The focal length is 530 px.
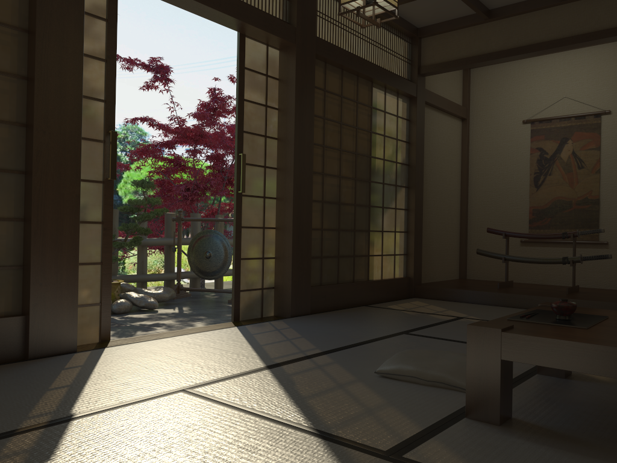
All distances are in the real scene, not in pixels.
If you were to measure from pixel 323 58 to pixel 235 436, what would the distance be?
12.0ft

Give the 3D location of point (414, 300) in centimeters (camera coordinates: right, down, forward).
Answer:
(111, 73, 563)

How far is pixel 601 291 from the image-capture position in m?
5.68

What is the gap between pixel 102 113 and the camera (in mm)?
3289

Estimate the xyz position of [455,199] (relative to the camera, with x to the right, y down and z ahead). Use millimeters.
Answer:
(1893, -416, 6893)

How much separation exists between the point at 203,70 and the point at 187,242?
5228mm

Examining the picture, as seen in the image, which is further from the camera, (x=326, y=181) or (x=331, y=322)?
(x=326, y=181)

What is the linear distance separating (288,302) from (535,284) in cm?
346

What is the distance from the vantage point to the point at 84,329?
3.22 m

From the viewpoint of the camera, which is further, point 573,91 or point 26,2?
point 573,91

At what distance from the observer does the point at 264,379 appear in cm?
247

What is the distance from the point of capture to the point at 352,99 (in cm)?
513

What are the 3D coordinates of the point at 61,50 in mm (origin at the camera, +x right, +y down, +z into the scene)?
(-1334, -973, 2882)

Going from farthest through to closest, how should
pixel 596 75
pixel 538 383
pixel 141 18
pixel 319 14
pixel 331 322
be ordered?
1. pixel 141 18
2. pixel 596 75
3. pixel 319 14
4. pixel 331 322
5. pixel 538 383

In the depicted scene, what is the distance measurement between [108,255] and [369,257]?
280 centimetres

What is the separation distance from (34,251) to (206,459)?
1742 millimetres

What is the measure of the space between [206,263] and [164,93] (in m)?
5.43

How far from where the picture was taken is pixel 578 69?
6198 mm

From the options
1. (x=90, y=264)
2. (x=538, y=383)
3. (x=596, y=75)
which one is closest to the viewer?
(x=538, y=383)

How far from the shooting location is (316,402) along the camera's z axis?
7.07 ft

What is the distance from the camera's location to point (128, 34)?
393 inches

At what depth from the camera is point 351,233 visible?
516cm
